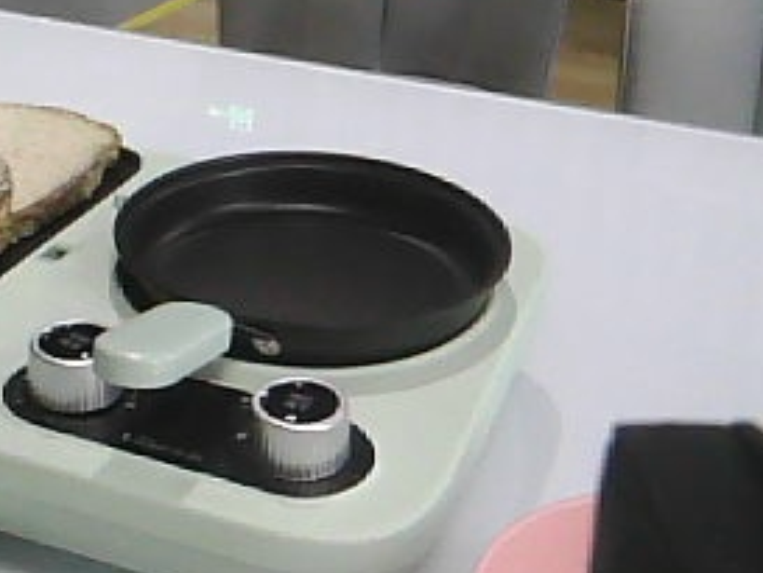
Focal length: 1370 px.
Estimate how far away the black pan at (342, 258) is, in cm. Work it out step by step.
Physical size ≈ 15.5 cm
Edges: (118, 258), (510, 258)
Apparent size = 510 − 118 = 392 px
Distance from the camera = focal length × physical size ÷ apparent size = 1370 × 15.5 ÷ 392 = 54.2 cm
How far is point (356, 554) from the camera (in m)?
0.41
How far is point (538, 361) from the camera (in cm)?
62.3
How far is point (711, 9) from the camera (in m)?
1.26
